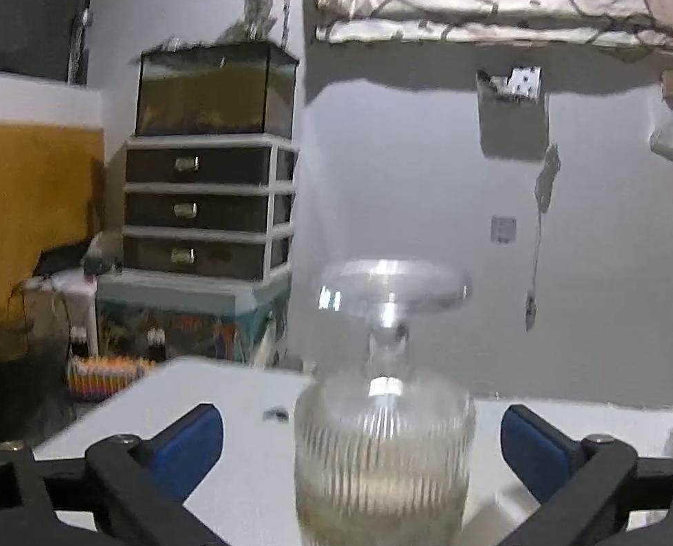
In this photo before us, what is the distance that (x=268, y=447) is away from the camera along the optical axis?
0.420 metres

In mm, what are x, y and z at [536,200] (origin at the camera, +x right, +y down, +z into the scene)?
(439, -163, 1060)

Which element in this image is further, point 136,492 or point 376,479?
point 376,479

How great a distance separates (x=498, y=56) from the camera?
1.013 metres

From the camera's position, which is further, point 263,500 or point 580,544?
point 263,500

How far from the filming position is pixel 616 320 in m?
1.053

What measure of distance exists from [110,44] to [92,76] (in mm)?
102

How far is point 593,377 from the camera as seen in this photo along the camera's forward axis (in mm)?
1082

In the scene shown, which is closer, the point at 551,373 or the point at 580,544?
the point at 580,544

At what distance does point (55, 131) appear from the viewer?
1.080 metres

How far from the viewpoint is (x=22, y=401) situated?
72.9 cm

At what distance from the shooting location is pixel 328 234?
3.878ft

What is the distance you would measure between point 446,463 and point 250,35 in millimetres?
1081

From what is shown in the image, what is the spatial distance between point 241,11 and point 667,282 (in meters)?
1.201

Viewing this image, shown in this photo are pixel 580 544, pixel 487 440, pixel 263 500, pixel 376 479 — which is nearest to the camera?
pixel 580 544

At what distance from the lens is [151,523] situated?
6.7cm

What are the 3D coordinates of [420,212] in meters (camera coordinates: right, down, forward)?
(0.187, -0.135, 1.126)

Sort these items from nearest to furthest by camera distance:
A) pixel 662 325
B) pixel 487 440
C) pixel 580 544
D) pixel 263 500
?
pixel 580 544, pixel 263 500, pixel 487 440, pixel 662 325

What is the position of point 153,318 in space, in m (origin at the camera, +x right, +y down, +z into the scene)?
(-0.362, 0.087, 0.963)

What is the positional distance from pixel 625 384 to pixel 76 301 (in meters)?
1.251

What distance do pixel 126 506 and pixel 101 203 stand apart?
1377 mm

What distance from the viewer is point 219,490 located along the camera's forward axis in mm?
353

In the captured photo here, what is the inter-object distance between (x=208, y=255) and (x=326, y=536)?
2.825 feet
